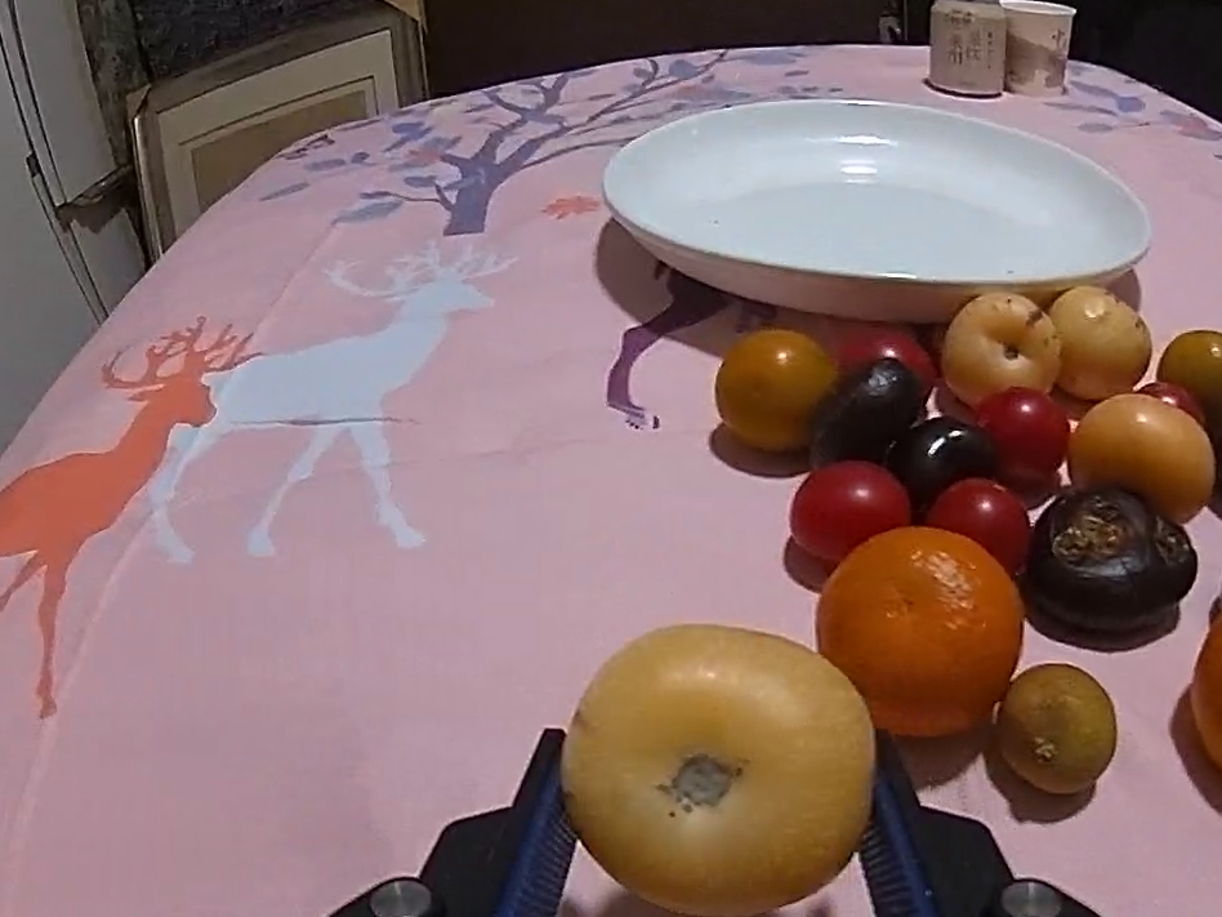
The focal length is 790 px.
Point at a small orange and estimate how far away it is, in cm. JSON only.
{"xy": [777, 373], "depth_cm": 22.5}
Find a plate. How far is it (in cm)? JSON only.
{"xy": [814, 204], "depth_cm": 36.7}
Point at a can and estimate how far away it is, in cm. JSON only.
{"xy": [964, 18], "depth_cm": 50.5}
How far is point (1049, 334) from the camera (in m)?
0.23
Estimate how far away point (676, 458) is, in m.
0.24
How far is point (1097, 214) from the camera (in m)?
0.33
